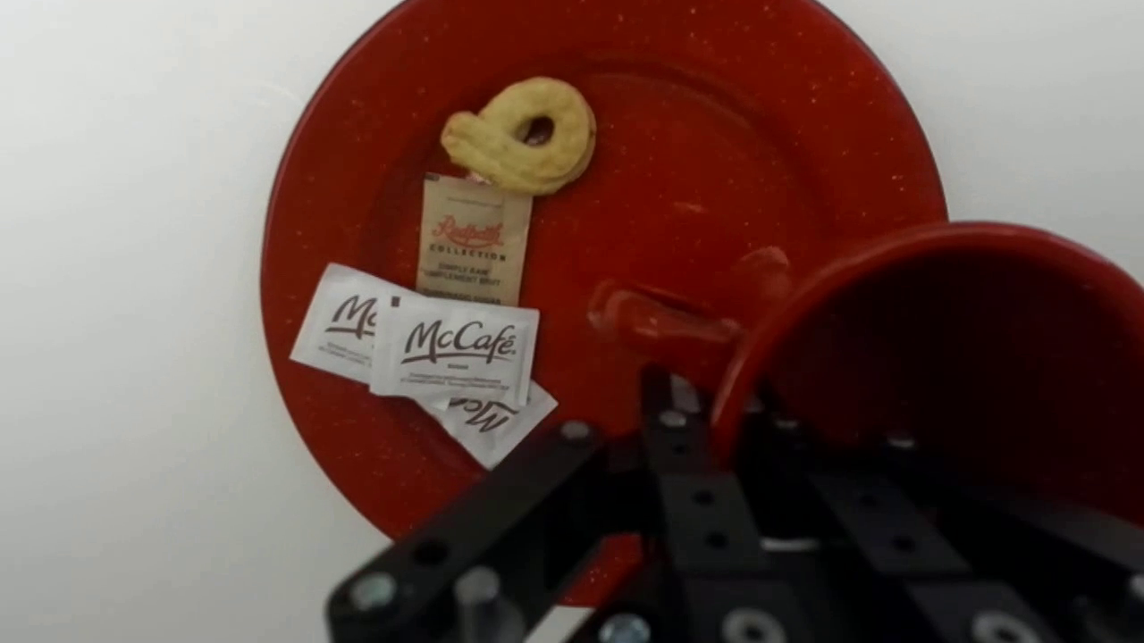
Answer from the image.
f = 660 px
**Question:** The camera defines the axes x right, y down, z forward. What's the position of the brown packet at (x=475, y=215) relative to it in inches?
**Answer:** (-1.5, -1.7, 10.1)

